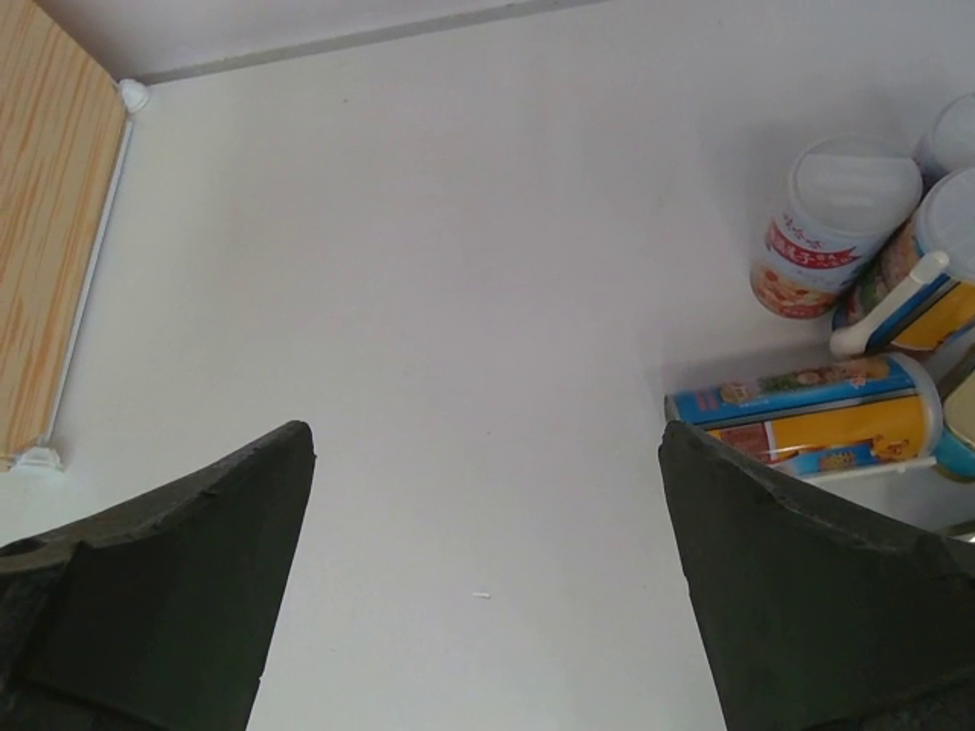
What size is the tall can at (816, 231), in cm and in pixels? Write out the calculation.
True span ≈ 12.9 cm
Opposite edges: (759, 300), (889, 144)
Apparent span = √((889 - 759)² + (300 - 144)²) = 203 px
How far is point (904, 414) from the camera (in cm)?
33.5
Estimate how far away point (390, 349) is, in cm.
48.2
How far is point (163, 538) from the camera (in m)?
0.080
